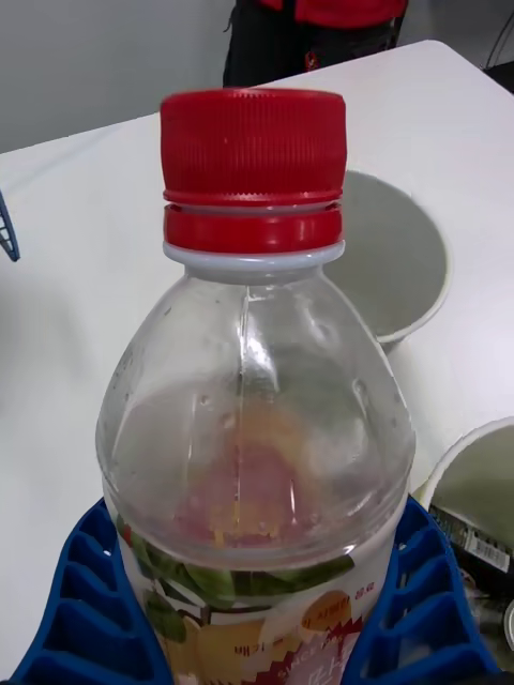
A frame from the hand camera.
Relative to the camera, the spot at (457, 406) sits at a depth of 54cm.
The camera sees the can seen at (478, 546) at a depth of 41cm.
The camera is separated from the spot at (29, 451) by 49cm.
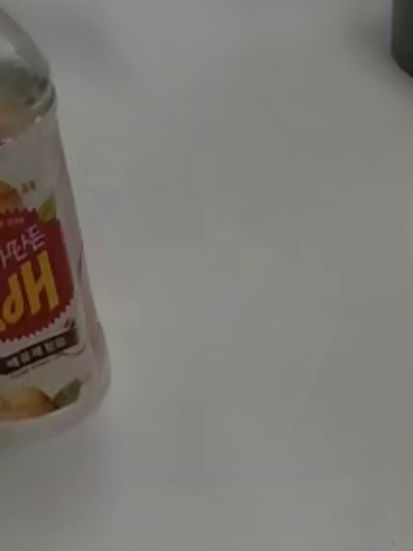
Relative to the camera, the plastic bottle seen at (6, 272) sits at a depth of 26cm.
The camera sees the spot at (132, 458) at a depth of 31cm.
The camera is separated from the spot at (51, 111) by 25cm.
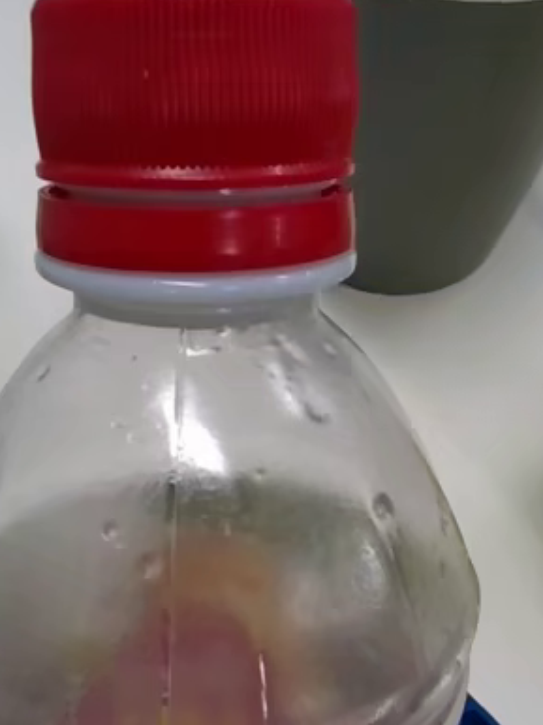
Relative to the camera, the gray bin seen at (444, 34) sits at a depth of 33cm.
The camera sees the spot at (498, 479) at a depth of 45cm.
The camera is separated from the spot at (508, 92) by 36cm.
